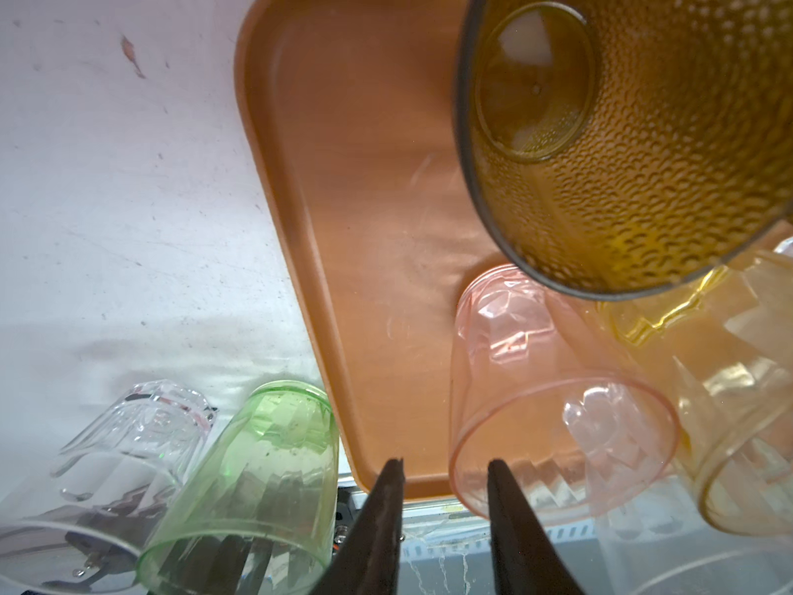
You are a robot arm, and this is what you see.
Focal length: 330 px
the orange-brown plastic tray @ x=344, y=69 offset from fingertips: Left: 3.3 centimetres, up: 10.1 centimetres and forward: 7.4 centimetres
